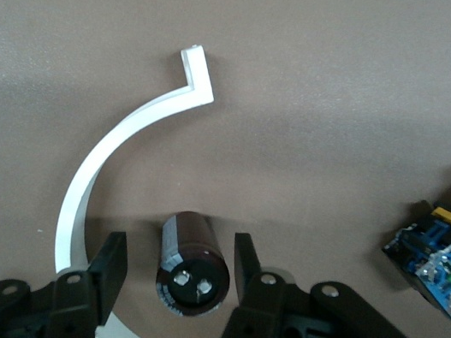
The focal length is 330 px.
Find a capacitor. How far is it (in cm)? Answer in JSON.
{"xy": [192, 264], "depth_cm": 13.1}
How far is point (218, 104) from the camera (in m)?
0.171
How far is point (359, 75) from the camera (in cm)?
17.7
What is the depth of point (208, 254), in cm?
13.3
